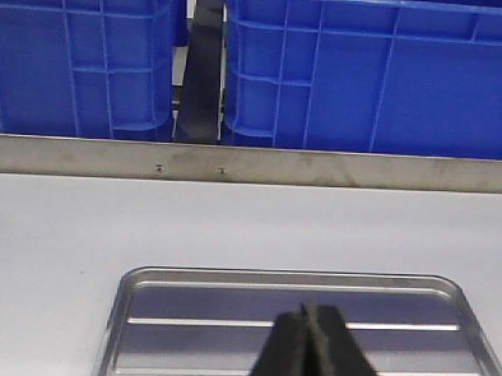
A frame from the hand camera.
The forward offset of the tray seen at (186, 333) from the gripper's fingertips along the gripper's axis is 234 mm.
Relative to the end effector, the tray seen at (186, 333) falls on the left.
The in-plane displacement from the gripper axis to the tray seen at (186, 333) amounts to 73 mm to the left and 151 mm down.
